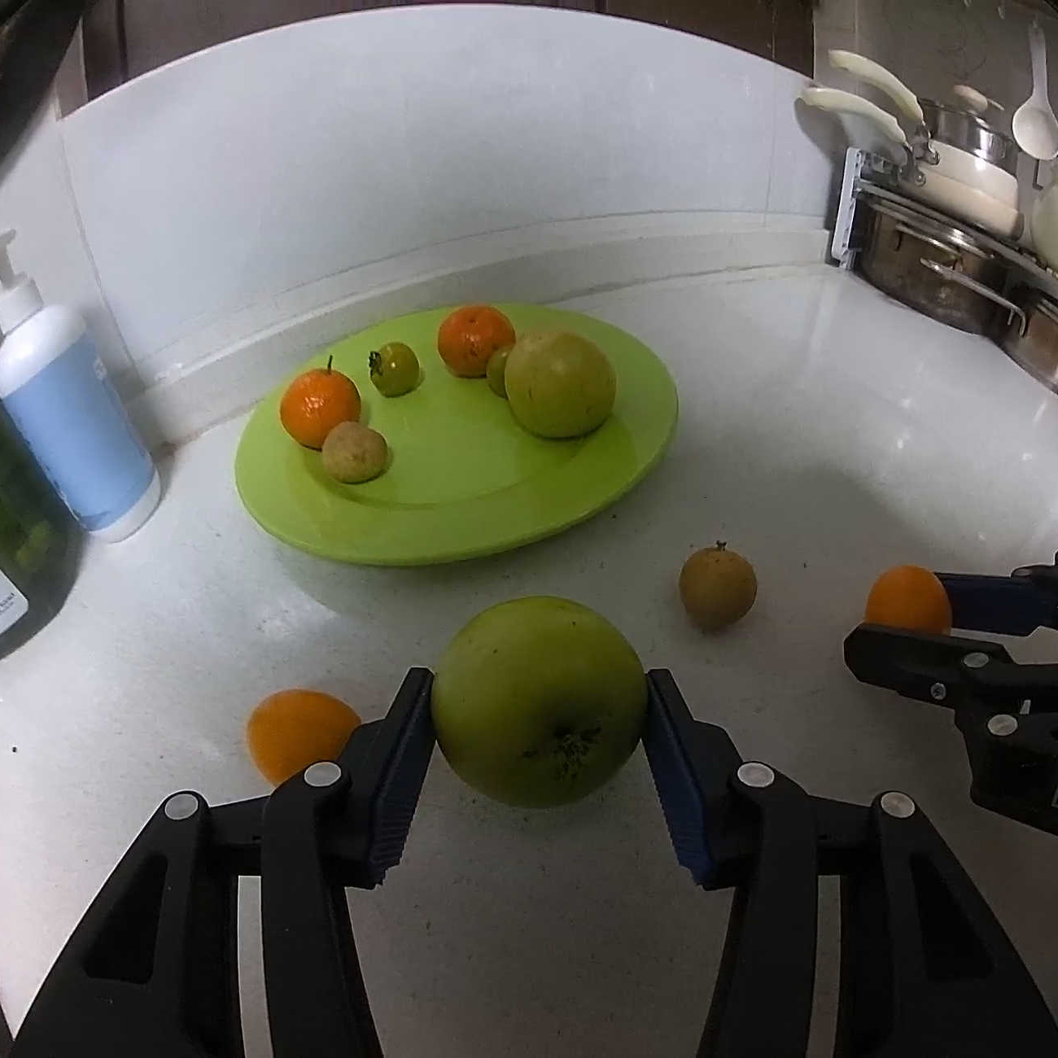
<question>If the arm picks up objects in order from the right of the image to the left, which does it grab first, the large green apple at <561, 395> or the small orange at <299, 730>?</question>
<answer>the large green apple</answer>
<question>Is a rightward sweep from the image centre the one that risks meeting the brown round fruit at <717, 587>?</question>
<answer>yes</answer>
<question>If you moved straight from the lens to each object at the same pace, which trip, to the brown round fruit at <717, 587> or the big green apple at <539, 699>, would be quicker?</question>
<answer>the big green apple</answer>
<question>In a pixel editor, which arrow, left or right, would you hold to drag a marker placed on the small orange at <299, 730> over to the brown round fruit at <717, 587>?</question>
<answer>right</answer>
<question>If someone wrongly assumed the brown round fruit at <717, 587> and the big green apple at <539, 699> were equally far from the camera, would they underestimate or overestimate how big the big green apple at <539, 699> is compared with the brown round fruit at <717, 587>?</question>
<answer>overestimate</answer>
